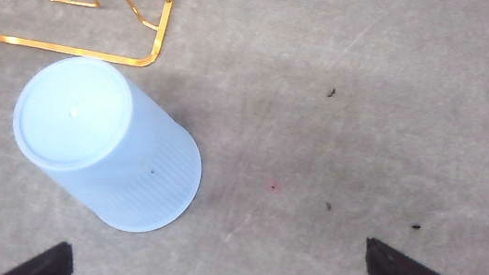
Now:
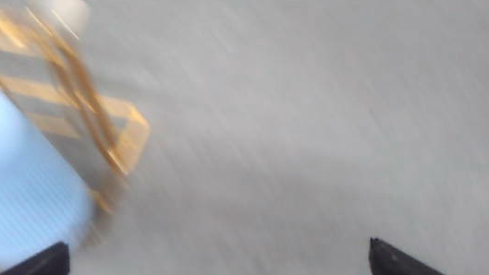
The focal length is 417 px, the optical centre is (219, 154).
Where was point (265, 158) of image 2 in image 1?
out of view
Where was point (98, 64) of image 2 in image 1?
out of view
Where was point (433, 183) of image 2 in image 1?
out of view
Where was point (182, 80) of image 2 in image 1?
out of view
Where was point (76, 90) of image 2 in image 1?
out of view
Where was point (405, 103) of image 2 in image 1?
out of view
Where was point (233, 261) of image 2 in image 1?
[289, 75]
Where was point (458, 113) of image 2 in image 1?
out of view
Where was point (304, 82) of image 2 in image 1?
out of view
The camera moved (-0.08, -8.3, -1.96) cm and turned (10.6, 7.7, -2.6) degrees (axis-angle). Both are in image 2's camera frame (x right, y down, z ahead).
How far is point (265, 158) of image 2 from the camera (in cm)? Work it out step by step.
Match in image 1: out of view, so can't triangulate
Depth ~ 37.3 cm
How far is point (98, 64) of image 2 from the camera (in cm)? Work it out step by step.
Match in image 1: out of view, so can't triangulate
Depth ~ 41.9 cm
